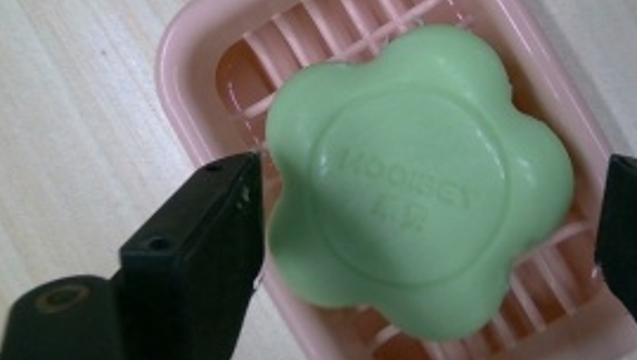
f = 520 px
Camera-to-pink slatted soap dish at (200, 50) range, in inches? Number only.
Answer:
5.0
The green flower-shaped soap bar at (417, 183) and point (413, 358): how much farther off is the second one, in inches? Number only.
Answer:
1.5
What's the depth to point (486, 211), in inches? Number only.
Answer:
3.7
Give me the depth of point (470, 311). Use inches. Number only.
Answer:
3.9
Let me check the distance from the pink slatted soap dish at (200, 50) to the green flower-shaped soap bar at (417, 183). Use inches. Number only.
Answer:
2.5
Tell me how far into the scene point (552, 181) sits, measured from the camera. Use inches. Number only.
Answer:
3.7
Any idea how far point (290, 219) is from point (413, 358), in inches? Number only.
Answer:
2.2
